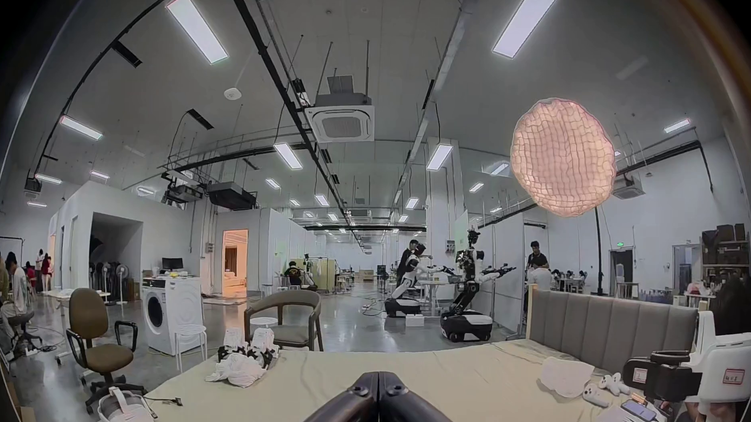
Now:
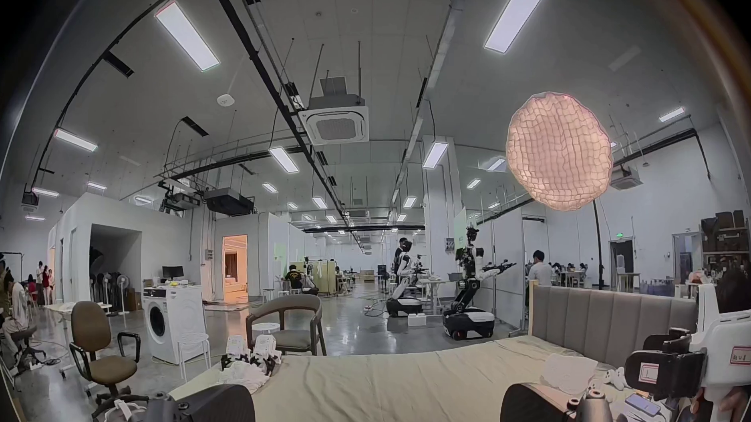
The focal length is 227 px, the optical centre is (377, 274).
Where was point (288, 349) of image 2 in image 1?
[286, 343]
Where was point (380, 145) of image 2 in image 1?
[384, 145]
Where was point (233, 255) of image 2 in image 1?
[233, 249]
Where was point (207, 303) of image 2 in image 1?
[205, 296]
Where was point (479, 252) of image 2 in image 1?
[480, 255]
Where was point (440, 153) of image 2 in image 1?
[444, 155]
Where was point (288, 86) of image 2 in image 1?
[295, 82]
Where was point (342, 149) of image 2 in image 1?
[347, 148]
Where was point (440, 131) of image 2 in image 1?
[445, 133]
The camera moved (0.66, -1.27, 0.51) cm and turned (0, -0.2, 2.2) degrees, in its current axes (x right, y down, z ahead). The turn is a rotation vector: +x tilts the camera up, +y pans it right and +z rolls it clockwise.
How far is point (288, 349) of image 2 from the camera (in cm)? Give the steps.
In image 1: (286, 343)
Lens distortion: too large to triangulate
Depth by eye ≈ 149.1 cm
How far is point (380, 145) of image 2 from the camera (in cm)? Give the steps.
In image 1: (384, 145)
Lens distortion: too large to triangulate
Depth by eye ≈ 653.8 cm
